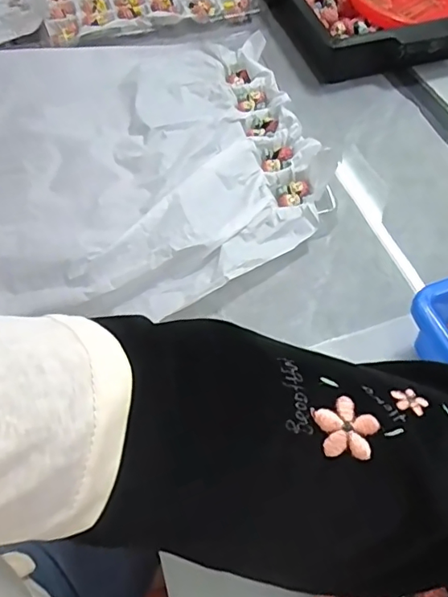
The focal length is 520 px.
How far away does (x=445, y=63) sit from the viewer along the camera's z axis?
61.5 centimetres

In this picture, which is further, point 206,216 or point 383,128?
point 383,128

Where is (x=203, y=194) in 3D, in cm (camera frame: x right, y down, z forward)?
(-1.9, -9.5, 45.8)

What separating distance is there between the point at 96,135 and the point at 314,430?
40.5cm

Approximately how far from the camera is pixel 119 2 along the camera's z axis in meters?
0.665

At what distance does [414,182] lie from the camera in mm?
516

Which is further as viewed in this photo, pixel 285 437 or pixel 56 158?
pixel 56 158

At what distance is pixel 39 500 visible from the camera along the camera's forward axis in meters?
0.179

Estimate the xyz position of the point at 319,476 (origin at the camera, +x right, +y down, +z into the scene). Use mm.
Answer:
(39, 71, 217)

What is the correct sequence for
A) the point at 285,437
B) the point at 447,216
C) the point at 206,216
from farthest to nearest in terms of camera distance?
the point at 447,216 → the point at 206,216 → the point at 285,437

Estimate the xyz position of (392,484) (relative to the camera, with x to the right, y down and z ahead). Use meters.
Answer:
(0.068, 0.075, 0.218)

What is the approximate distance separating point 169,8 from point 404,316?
511 mm

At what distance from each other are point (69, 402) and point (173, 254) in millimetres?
249

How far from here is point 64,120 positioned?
52.7cm

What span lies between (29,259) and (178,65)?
0.291 metres

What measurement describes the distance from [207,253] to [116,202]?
10.6 centimetres

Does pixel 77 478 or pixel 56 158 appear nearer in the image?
pixel 77 478

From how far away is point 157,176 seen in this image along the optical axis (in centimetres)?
48.0

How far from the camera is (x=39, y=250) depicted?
437mm

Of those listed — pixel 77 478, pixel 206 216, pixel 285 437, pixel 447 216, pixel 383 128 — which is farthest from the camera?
pixel 383 128

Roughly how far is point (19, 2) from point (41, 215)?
1.386 feet

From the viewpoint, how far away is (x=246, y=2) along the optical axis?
66.9cm

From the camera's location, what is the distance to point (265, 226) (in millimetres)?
453
